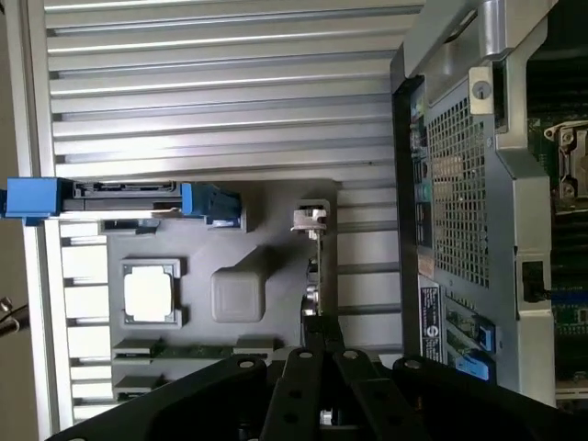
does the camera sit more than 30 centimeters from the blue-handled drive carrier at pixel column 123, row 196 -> no
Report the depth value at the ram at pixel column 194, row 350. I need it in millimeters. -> approx. 335 millimeters
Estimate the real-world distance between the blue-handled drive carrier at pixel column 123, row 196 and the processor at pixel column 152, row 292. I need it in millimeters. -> approx. 161 millimeters
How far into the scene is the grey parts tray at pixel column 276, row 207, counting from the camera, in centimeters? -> approx. 33.5 centimeters
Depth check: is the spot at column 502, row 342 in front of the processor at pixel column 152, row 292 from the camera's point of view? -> yes
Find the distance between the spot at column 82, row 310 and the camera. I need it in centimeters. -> approx. 35.0 centimeters
